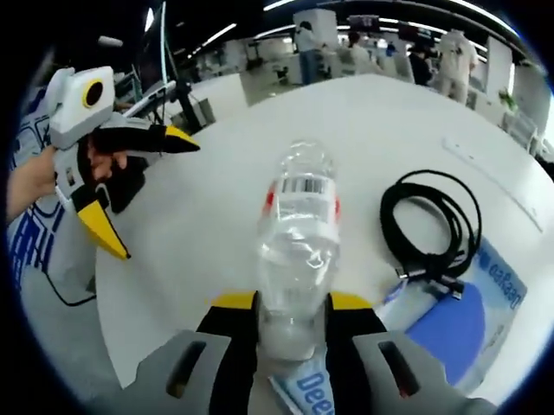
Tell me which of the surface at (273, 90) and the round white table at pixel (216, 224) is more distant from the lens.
the surface at (273, 90)

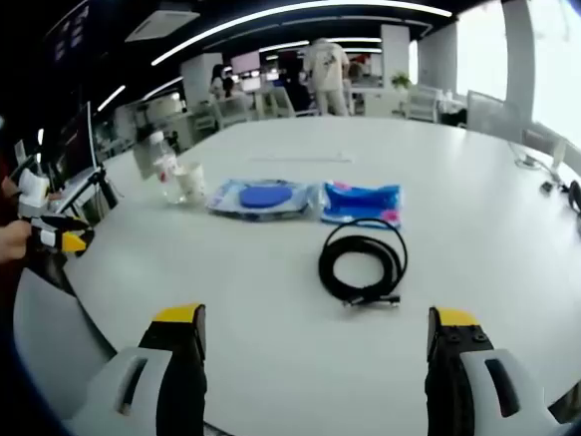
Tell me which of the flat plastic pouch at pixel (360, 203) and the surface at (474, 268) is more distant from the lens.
the flat plastic pouch at pixel (360, 203)

